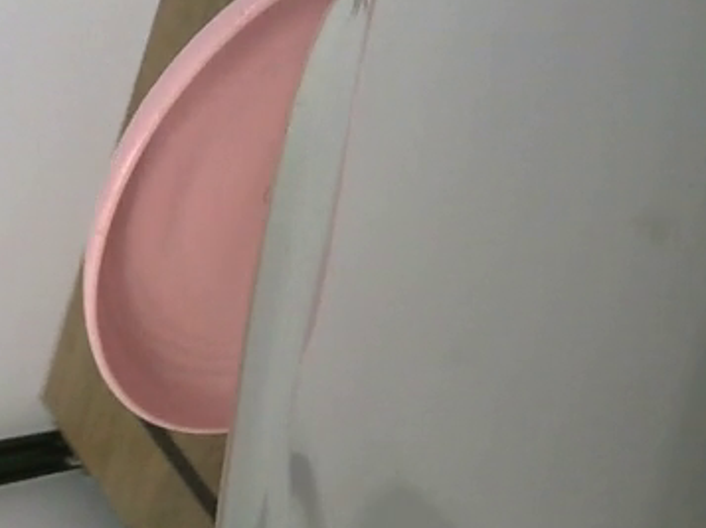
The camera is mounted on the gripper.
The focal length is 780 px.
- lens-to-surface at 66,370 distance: 62 centimeters.
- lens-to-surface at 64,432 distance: 62 centimeters.
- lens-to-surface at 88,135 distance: 54 centimeters.
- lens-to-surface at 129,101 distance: 55 centimeters.
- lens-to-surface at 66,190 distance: 55 centimeters.
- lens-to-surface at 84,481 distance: 67 centimeters.
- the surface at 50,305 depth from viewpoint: 60 centimeters.
